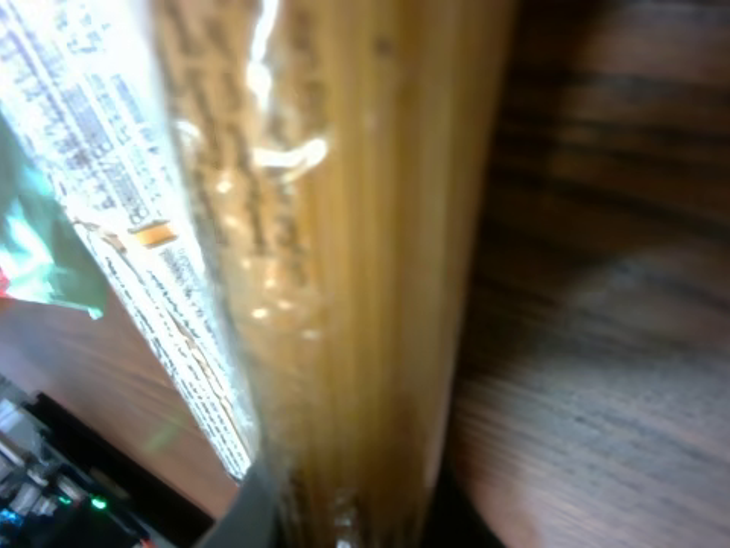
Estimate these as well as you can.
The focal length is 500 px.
Going straight from the surface at x=476, y=340 to the surface at x=9, y=230 covers one hundred seventeen millimetres.
Of the surface at x=697, y=475 and the surface at x=355, y=347, the one with the larger depth is the surface at x=697, y=475.
Looking through the camera, the surface at x=476, y=340 is about ninety-one millimetres away.
Between the surface at x=592, y=207 and the surface at x=9, y=230, the one that lies farther from the camera is the surface at x=9, y=230.
